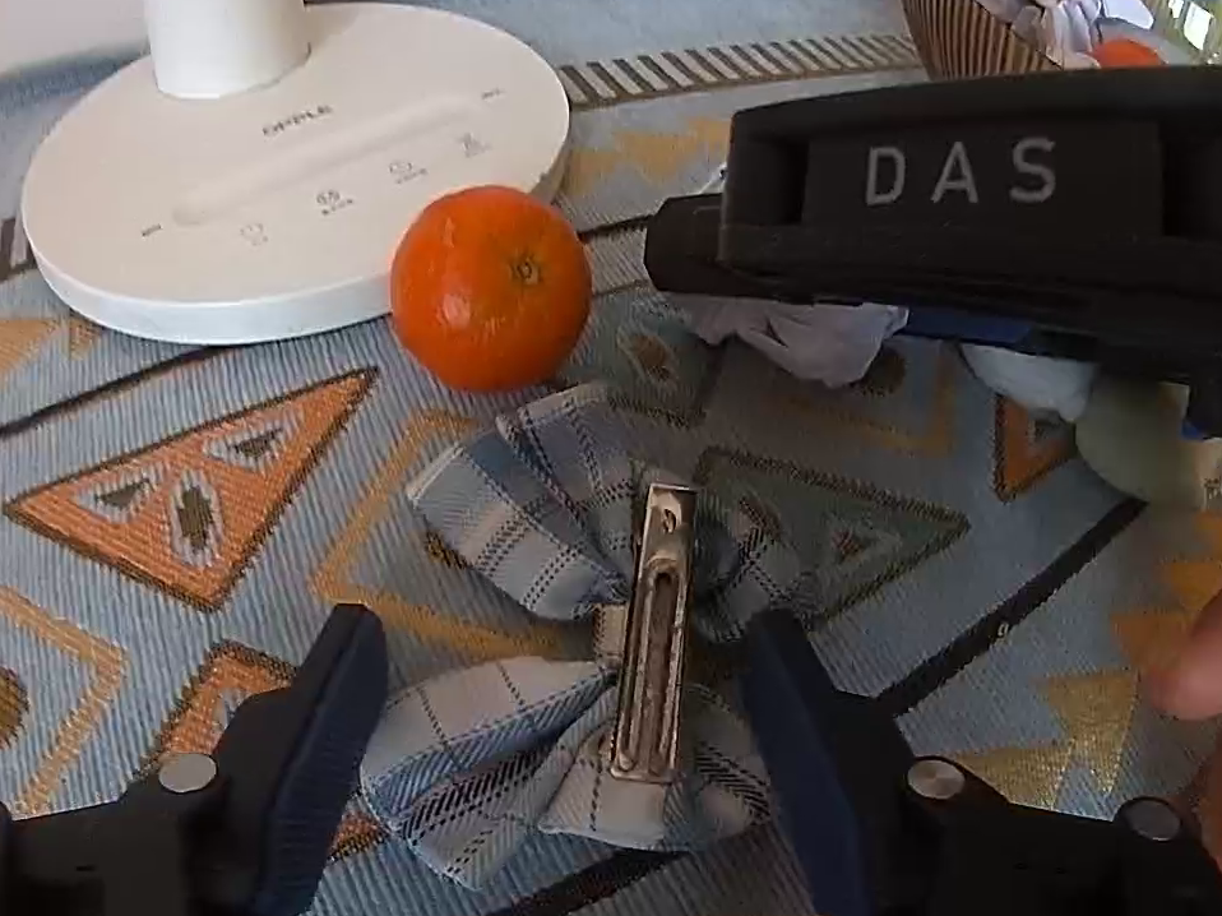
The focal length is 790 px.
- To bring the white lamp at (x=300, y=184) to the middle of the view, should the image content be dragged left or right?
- right
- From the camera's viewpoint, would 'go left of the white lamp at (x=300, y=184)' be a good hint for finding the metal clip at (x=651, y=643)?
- no
